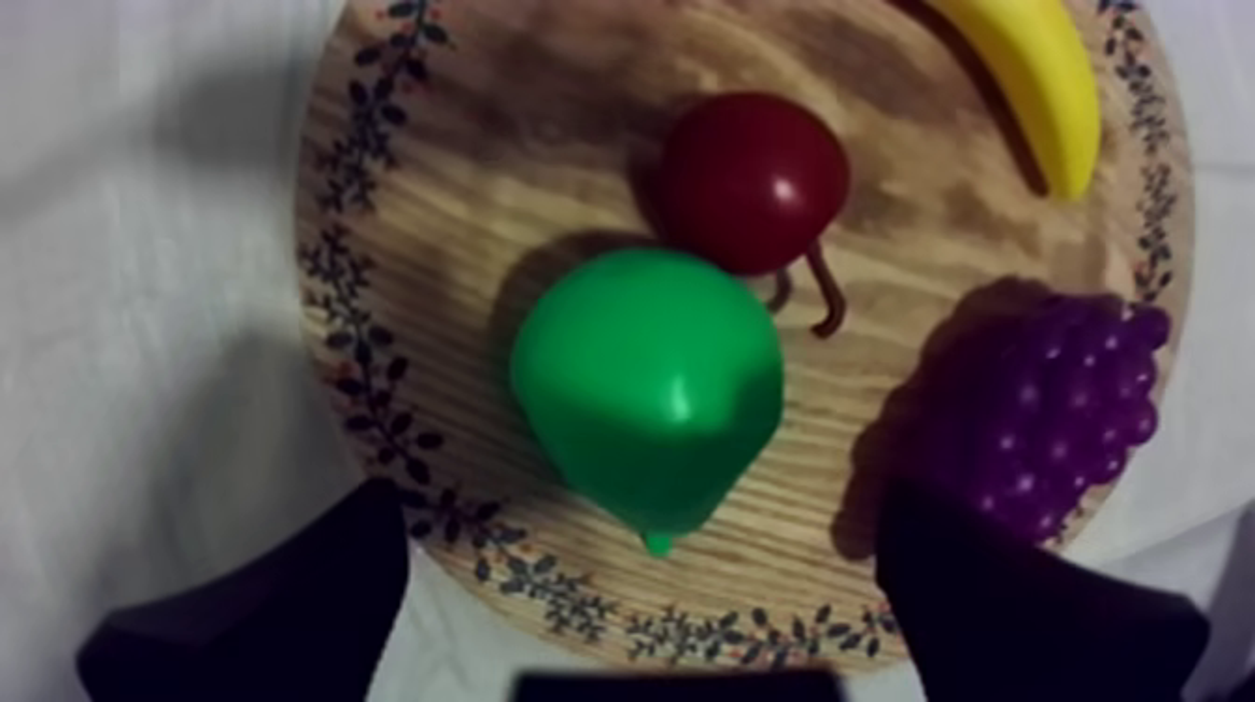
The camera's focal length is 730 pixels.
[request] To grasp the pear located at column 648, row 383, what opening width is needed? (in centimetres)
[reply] Best guess: 6.4 centimetres.
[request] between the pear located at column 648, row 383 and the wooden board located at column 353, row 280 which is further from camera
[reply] Farther: the wooden board
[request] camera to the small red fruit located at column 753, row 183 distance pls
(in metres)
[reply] I'd say 0.169 metres.
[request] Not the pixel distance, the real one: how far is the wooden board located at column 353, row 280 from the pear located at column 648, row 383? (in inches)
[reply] About 3.8 inches.
